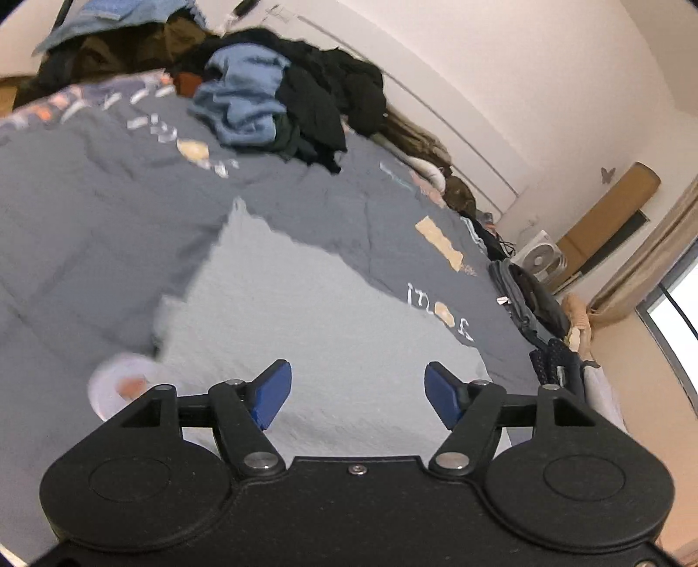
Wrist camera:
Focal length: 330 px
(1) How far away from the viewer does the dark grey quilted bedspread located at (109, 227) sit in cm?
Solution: 24.9
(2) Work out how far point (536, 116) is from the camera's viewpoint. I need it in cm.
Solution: 152.1
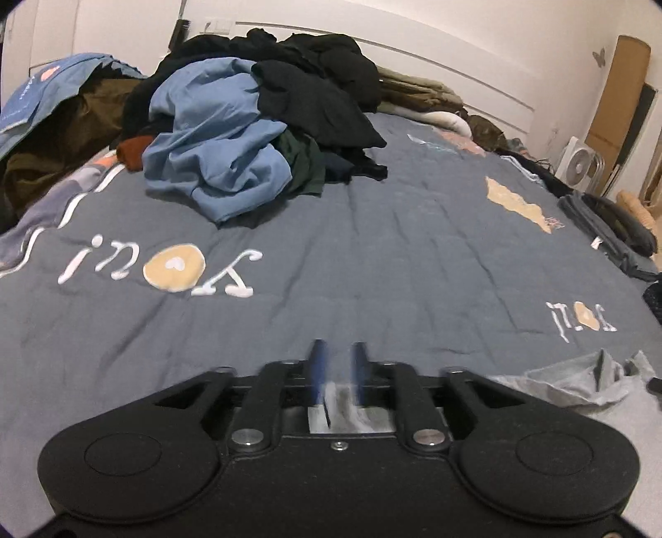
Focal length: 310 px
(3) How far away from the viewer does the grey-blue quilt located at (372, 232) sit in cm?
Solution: 36.6
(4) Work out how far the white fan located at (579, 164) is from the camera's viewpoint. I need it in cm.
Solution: 130.1
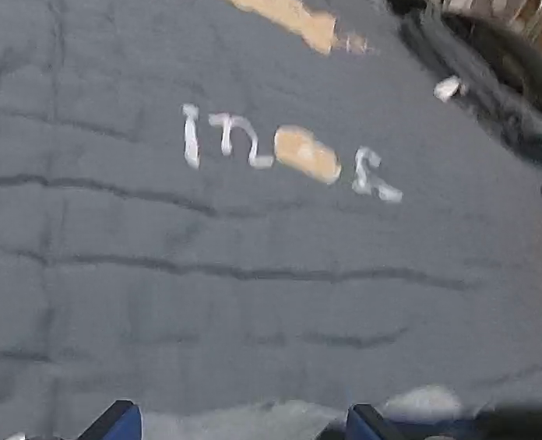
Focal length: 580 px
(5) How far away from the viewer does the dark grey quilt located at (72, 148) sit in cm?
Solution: 30.5
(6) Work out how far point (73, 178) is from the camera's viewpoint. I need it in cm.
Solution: 28.7
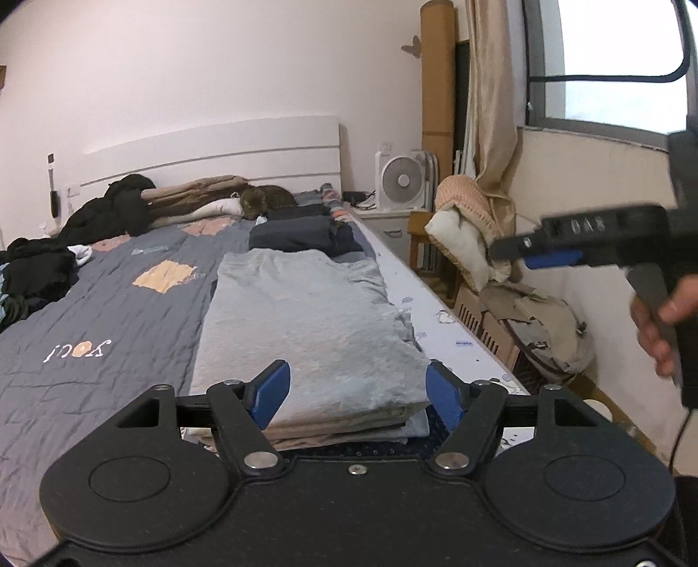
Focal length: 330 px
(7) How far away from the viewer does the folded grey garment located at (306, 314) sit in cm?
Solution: 37.2
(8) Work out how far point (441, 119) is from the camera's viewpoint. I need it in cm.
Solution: 146.9
